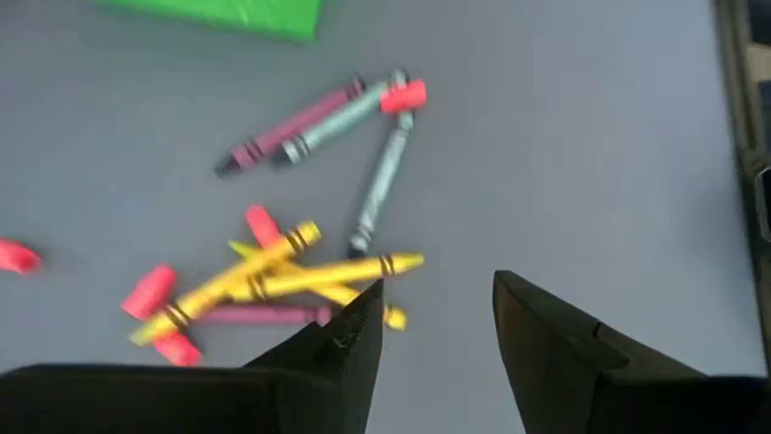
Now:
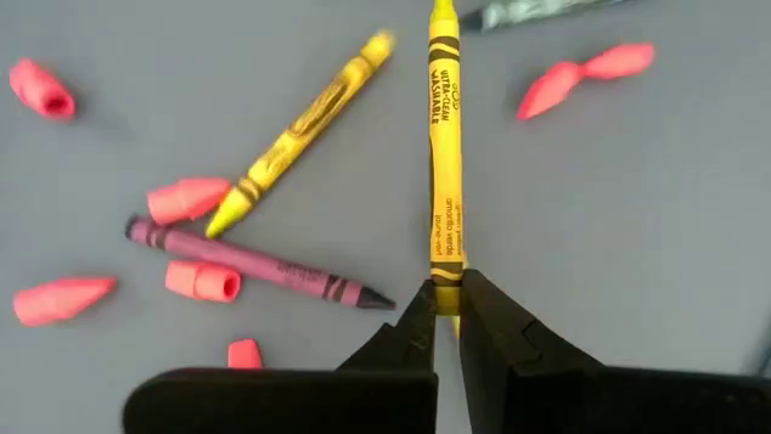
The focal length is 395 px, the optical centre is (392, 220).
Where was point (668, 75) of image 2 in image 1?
[453, 94]
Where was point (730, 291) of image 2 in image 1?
[543, 222]
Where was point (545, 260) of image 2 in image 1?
[409, 247]
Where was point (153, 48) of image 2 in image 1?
[85, 197]
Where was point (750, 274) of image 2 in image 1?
[552, 206]
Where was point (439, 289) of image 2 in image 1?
on the gripper
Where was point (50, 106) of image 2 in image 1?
[21, 263]
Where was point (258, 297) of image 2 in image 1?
[215, 343]
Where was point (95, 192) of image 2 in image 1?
[72, 312]
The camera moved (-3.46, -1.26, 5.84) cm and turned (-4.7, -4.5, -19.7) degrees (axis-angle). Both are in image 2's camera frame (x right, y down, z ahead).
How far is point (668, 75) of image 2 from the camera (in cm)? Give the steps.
Match in image 1: (453, 94)
Lens distortion: small
Without the rotation = (453, 94) rotated by (4.7, 4.5, 19.7) degrees = (534, 90)
Parallax in x = 534 − 668 = -134 px
Pixels from centre = 534 − 392 = 142 px
Depth = (focal length × move right − pixels from centre × move ahead) / parallax = (395 × (-3.46) − 142 × 5.84) / (-134) = (-1366.7 − 829.28) / (-134) = -2195.98 / (-134) = 16.4 cm
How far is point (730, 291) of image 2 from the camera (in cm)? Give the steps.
Match in image 1: (543, 222)
Lens distortion: small
Without the rotation = (543, 222) rotated by (4.7, 4.5, 19.7) degrees = (574, 248)
Parallax in x = 574 − 730 = -156 px
Pixels from centre = 574 − 392 = 182 px
Depth = (focal length × move right − pixels from centre × move ahead) / parallax = (395 × (-3.46) − 182 × 5.84) / (-156) = (-1366.7 − 1062.88) / (-156) = -2429.58 / (-156) = 15.6 cm
